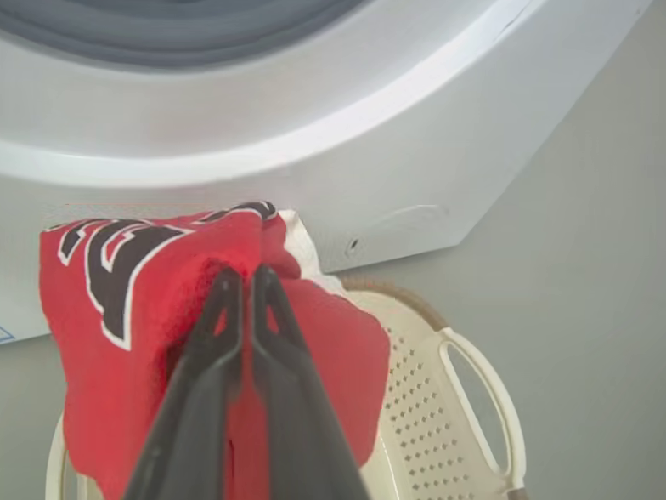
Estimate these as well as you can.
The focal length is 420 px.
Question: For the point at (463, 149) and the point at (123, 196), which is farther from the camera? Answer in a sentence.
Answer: Between the point at (463, 149) and the point at (123, 196), the greater distance from the camera belongs to the point at (463, 149).

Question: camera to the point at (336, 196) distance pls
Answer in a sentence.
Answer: The depth at the point at (336, 196) is 37.2 centimetres.

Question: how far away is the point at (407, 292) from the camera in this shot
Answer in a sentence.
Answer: The distance from the camera to the point at (407, 292) is 36.7 centimetres.

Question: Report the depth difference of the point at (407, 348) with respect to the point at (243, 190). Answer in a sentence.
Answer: Relative to the camera, the point at (407, 348) is deeper than the point at (243, 190) by 6.8 centimetres.

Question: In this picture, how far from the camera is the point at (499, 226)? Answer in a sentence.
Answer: The range from the camera to the point at (499, 226) is 64.4 centimetres.

